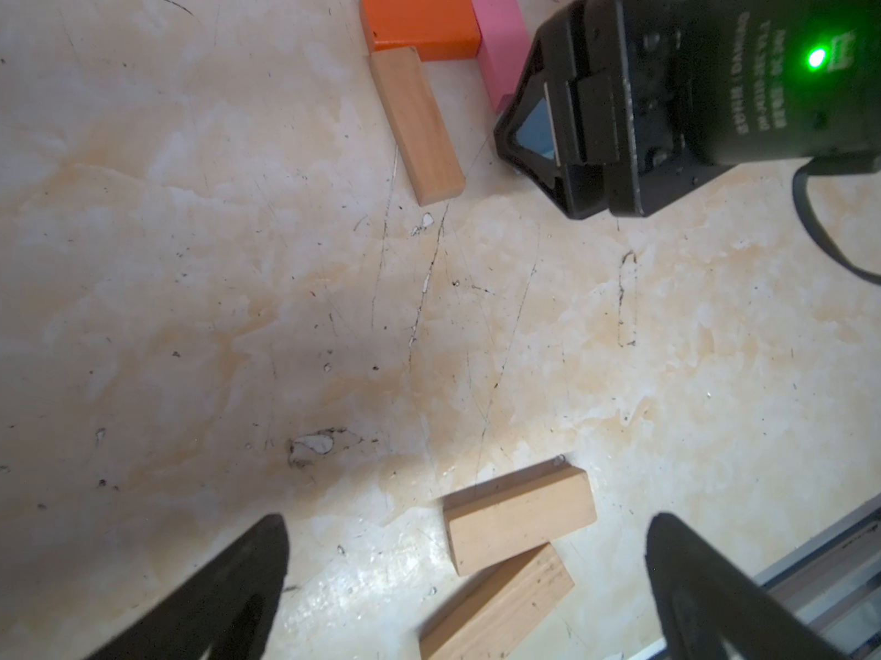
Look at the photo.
alignment offset from the tool axis to the orange brick at <436, 26> (cm) = 1.6 to the left; 13.3 up
alignment offset from the tool axis to the pink brick at <506, 37> (cm) = 2.3 to the right; 13.0 up
the orange brick at <436, 26> forward separation from the jaw tips along the gripper's axis (cm) = 18.5
fingertip advance needed to reach the pink brick at <506, 37> (cm) = 19.5
